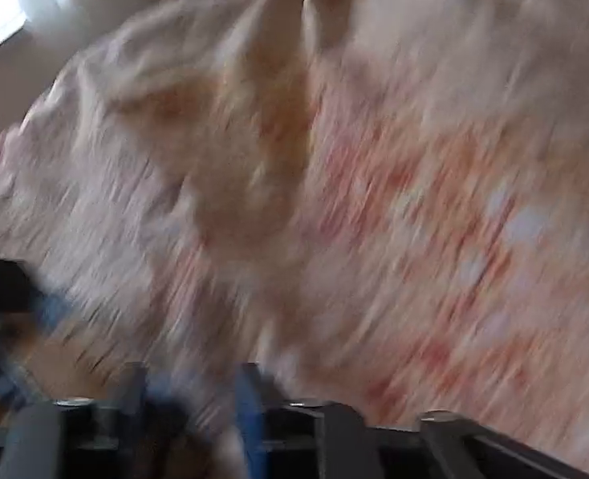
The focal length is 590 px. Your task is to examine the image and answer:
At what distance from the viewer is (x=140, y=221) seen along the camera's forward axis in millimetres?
229

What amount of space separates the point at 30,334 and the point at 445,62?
0.619 feet

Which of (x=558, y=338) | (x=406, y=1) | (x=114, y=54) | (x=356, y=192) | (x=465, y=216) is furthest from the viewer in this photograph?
(x=114, y=54)

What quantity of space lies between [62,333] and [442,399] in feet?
0.468

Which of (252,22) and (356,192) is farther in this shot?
(252,22)

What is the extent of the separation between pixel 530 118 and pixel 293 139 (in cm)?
12.1

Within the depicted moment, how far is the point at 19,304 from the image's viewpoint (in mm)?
204

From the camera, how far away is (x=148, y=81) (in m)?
0.314

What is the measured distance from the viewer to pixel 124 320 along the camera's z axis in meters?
0.202

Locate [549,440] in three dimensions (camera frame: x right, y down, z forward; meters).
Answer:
(0.054, 0.040, 0.111)

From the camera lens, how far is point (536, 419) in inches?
4.56

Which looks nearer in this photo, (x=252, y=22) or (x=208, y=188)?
(x=208, y=188)

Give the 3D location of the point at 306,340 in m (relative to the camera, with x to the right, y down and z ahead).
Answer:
(0.004, 0.030, 0.176)

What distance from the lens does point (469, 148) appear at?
173 millimetres

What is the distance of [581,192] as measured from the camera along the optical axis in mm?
140

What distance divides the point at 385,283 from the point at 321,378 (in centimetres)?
3.5

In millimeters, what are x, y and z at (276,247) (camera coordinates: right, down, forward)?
(-6, 3, 215)

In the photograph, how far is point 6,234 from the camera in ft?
0.977

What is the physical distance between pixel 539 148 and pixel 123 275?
151mm

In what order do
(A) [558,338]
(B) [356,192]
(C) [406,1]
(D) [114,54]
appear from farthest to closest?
(D) [114,54] → (C) [406,1] → (B) [356,192] → (A) [558,338]

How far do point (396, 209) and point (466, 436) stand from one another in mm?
109

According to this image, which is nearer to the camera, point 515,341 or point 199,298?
point 515,341

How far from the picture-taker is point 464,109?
0.188 meters
